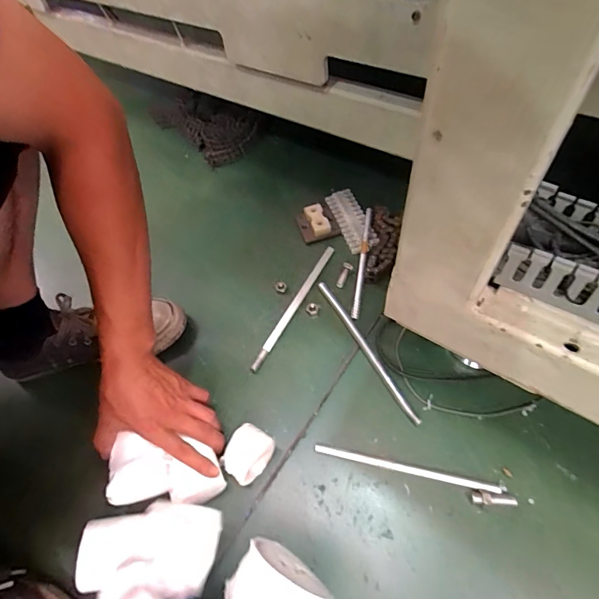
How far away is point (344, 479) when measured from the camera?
474mm

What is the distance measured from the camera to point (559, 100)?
19.4 cm

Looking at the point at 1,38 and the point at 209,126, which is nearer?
the point at 1,38

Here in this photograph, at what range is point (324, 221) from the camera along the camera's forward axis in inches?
26.62

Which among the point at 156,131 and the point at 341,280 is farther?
the point at 156,131

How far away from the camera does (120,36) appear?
75.9 centimetres

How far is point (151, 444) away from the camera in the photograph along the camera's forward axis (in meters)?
0.450

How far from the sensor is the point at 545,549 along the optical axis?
41.9 centimetres

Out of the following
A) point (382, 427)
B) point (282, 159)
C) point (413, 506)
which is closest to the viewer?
point (413, 506)

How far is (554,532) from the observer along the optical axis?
426 mm

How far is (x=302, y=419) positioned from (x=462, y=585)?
0.247 m

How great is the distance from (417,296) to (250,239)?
414mm

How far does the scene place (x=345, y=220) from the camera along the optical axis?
2.285ft

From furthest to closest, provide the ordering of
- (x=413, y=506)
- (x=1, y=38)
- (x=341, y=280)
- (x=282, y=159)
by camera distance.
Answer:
(x=282, y=159) > (x=341, y=280) > (x=413, y=506) > (x=1, y=38)

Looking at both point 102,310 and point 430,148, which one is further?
point 102,310

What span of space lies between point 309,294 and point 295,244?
116 millimetres

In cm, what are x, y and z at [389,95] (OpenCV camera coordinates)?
(13.1, -29.5, 56.1)

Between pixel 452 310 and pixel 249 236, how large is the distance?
0.451 metres

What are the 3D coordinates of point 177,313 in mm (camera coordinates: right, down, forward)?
(-186, 21, 594)

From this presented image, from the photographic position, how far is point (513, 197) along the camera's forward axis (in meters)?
0.240

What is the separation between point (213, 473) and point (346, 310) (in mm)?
297

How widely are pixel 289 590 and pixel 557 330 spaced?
1.091 ft

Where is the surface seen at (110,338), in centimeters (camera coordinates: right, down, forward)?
(-19.8, 4.0, 40.6)
